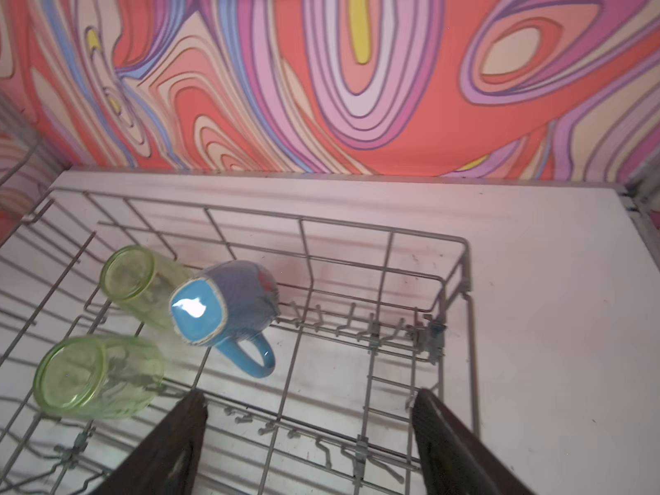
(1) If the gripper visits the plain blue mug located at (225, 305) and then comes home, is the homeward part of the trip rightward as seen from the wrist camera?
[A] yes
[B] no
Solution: A
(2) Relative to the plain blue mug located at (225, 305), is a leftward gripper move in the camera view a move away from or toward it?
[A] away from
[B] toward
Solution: B
